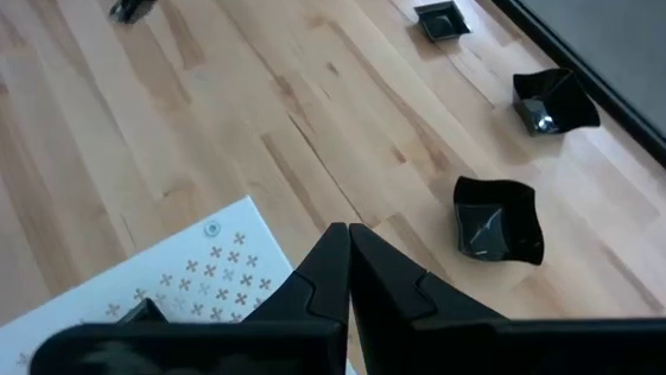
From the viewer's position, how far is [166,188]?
405mm

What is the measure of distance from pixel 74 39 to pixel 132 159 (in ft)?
0.65

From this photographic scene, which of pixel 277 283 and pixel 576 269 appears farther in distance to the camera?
pixel 576 269

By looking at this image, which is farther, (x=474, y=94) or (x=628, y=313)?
(x=474, y=94)

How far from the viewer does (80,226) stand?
38.0 cm

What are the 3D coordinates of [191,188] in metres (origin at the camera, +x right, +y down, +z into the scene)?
(-0.152, 0.000, 0.408)

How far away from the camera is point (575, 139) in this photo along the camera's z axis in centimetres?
48.4

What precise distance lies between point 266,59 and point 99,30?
220 millimetres

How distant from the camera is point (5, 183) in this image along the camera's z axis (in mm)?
388

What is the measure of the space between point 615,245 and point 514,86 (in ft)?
0.69

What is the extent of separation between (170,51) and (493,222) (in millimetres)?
437

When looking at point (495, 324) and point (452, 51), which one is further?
point (452, 51)

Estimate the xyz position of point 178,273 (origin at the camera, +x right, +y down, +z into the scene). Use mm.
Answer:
(-92, 51, 226)

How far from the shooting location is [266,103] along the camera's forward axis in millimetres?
459

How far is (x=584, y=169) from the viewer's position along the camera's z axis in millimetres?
468

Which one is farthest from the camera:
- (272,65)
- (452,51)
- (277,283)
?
(452,51)

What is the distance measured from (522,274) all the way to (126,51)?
530mm

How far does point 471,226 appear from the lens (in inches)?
16.54

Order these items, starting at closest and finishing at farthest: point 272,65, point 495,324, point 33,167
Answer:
point 495,324 → point 33,167 → point 272,65

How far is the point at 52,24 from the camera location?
0.47m

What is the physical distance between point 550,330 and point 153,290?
22.8cm

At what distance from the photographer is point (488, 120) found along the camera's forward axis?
0.48 meters

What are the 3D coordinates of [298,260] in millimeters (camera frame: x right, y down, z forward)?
(-35, 74, 391)
